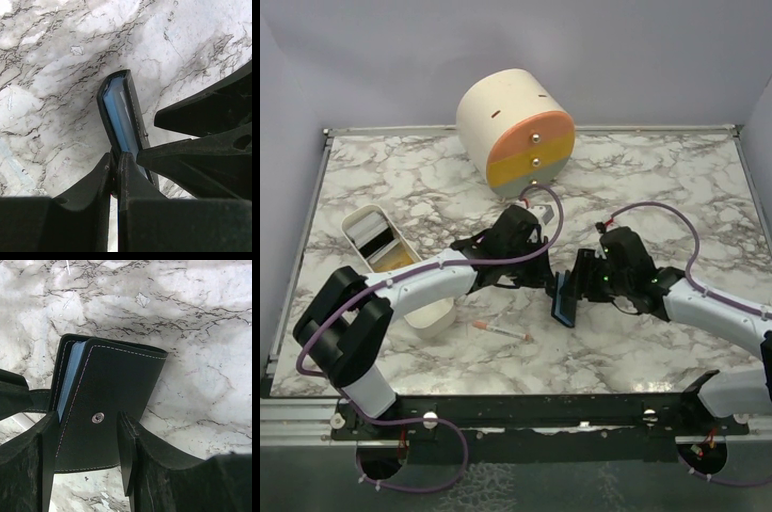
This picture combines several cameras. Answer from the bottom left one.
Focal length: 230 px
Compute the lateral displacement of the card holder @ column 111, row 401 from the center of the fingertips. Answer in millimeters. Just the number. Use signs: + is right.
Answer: +15
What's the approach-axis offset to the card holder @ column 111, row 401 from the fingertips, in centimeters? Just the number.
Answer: 1.0
